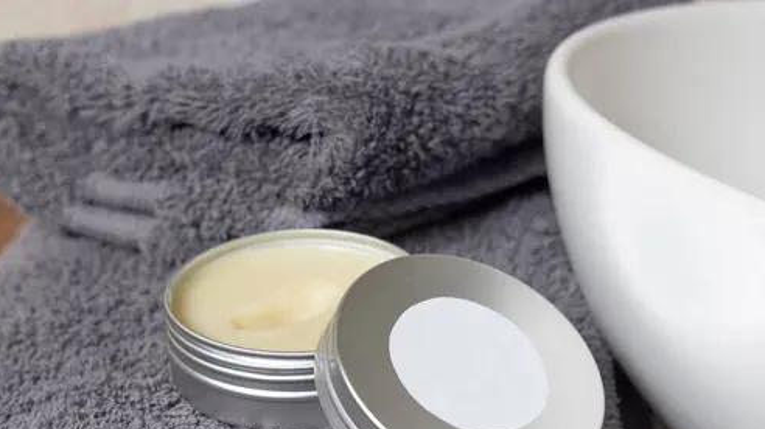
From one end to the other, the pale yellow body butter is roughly 5.7 centimetres.
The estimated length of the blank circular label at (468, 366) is 4.0 centimetres.
